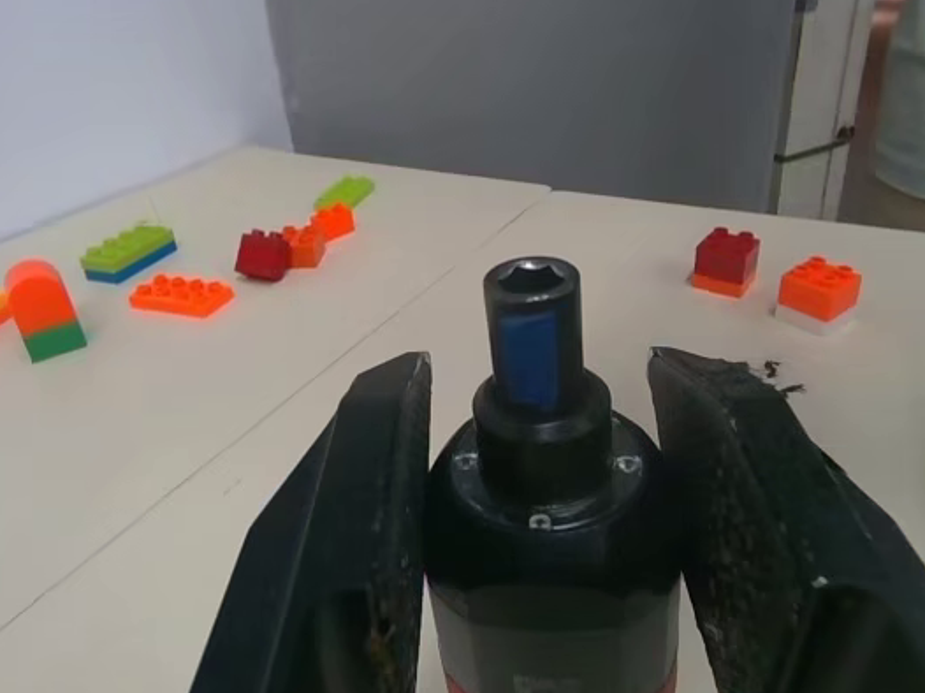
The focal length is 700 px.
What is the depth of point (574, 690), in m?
0.078
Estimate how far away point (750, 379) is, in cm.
7.7
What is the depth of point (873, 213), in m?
0.773
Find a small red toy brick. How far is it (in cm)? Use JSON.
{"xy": [262, 255], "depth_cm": 45.1}
